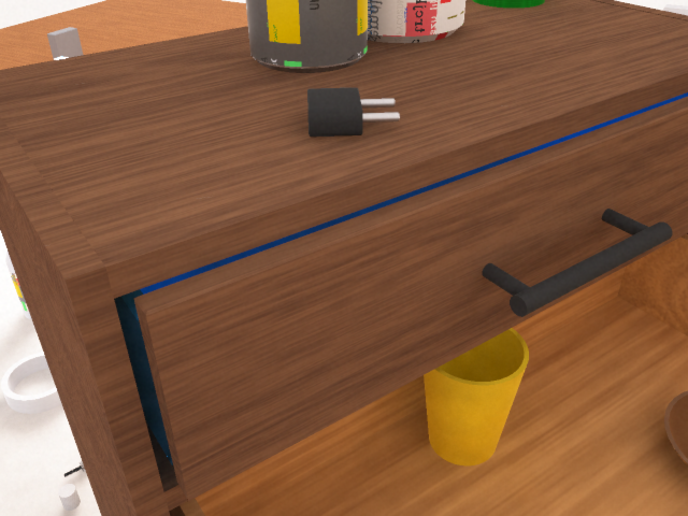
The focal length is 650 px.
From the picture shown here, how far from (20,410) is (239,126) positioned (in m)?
0.67

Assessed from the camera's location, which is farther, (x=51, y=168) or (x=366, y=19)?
(x=366, y=19)

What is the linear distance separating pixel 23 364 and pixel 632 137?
0.81 meters

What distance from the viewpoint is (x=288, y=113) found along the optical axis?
1.103 ft

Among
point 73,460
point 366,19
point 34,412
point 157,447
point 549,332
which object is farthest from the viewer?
point 34,412

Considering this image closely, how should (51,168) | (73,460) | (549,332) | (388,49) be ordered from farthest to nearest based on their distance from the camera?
1. (73,460)
2. (549,332)
3. (388,49)
4. (51,168)

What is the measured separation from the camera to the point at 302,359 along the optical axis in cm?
28.3

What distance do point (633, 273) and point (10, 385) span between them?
76.0cm

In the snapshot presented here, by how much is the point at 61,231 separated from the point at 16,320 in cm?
84.8

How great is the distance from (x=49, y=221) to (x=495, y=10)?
1.307 ft

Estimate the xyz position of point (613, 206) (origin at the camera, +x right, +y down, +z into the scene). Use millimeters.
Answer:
(157, -30, 380)

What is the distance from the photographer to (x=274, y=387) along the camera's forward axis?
28.0 centimetres

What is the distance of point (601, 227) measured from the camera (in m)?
0.38

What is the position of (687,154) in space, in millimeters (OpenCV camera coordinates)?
(213, -64, 404)

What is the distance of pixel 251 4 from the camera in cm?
38.2

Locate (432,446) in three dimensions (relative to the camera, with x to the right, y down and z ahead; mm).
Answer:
(61, 131, 452)

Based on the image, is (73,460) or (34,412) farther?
(34,412)

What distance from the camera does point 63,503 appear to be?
704 mm

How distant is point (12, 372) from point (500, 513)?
698 mm

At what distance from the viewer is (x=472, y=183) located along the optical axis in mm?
302

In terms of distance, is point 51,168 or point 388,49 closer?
point 51,168

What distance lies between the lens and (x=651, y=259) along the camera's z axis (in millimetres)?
553

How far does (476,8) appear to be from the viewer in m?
0.52
